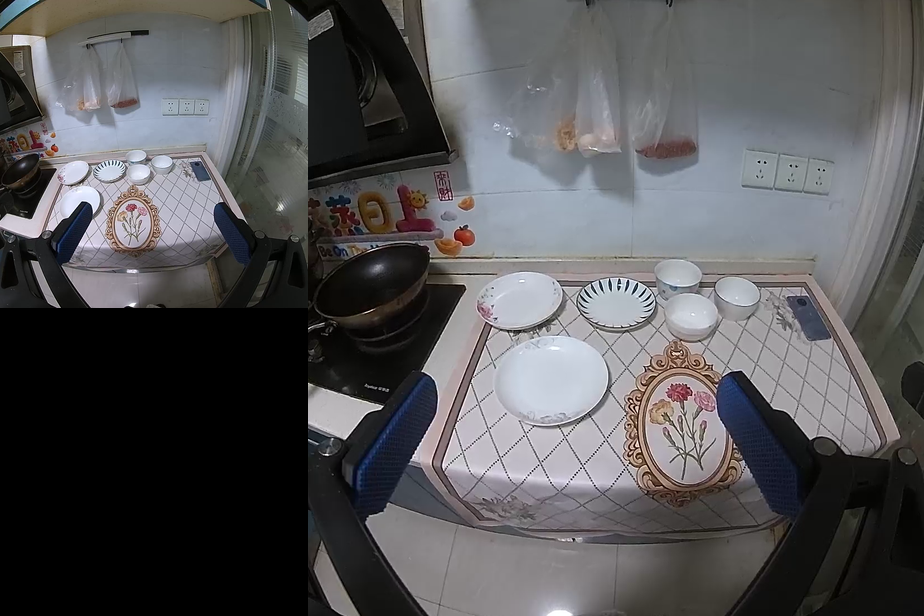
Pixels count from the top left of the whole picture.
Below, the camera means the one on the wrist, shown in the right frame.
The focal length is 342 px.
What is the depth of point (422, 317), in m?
0.778
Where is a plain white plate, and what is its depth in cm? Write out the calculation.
Position in the image: (550, 378)
Endpoints: (493, 382), (610, 382)
Span in pixels = 610 - 493 = 117 px
Real span ≈ 21.8 cm
Distance = focal length · real span / span in pixels = 342 · 21.8 / 117 = 63.7 cm
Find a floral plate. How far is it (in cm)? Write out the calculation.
Position in the image: (519, 299)
Endpoints: (476, 302), (563, 302)
Span in pixels = 563 - 476 = 87 px
Real span ≈ 20.9 cm
Distance = focal length · real span / span in pixels = 342 · 20.9 / 87 = 82.2 cm
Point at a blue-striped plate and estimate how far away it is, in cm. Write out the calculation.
Position in the image: (617, 303)
Endpoints: (576, 304), (656, 304)
Span in pixels = 656 - 576 = 80 px
Real span ≈ 18.6 cm
Distance = focal length · real span / span in pixels = 342 · 18.6 / 80 = 79.5 cm
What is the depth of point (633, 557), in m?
0.854
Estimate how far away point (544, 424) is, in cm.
53.9
